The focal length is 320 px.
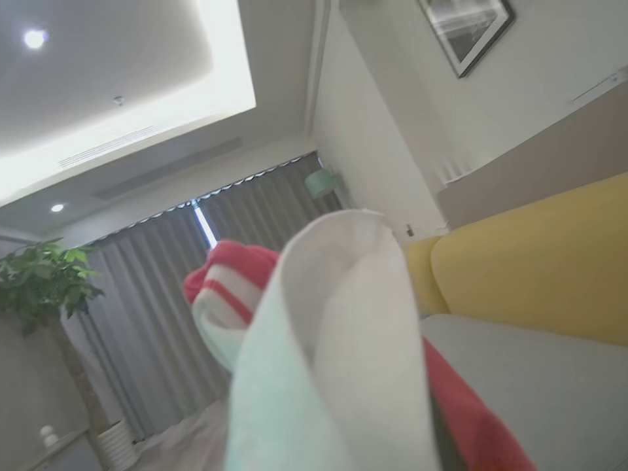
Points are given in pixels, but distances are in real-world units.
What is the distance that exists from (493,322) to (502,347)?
35.6 cm

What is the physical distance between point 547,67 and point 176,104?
2.547 meters

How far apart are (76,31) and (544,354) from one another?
8.564 feet

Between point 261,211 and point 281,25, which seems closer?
point 281,25

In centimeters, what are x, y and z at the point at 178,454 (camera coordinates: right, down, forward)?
(-100.4, 161.8, 234.7)

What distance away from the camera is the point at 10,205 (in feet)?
9.566

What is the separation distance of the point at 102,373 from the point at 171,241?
1450 mm

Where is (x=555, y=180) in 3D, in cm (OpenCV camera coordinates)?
(85.2, -19.6, 104.5)

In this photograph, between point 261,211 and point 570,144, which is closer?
point 570,144

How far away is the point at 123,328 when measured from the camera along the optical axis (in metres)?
3.363

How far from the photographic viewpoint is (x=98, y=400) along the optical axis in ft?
8.723

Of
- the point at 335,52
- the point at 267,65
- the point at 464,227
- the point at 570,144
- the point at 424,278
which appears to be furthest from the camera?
the point at 267,65

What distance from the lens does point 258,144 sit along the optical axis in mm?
3750

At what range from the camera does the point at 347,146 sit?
2.810m

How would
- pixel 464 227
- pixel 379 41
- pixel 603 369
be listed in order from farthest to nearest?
pixel 379 41 > pixel 464 227 > pixel 603 369

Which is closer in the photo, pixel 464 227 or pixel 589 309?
pixel 589 309

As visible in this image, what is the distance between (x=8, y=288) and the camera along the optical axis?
8.005 feet

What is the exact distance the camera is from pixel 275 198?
12.226ft

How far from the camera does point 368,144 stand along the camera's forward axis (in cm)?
236.6

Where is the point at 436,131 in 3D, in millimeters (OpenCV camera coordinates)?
(733, -625, 1880)

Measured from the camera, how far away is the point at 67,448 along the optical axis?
2021 mm

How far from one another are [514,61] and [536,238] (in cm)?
90.5

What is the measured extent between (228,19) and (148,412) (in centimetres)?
351.0
